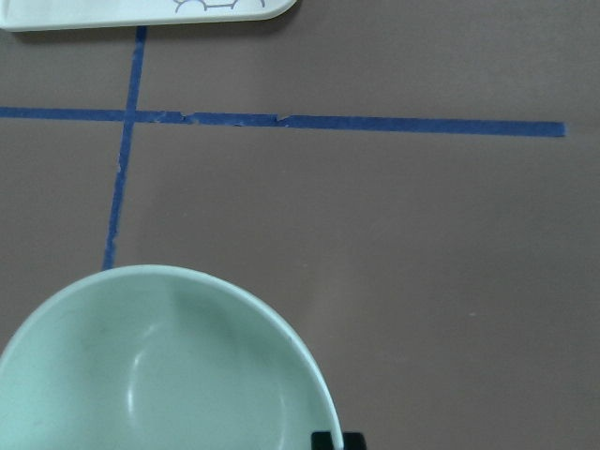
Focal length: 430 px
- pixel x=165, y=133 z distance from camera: 35.1 centimetres
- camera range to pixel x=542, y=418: 26.3 centimetres
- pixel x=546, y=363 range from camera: 26.6 centimetres
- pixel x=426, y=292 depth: 28.8 centimetres
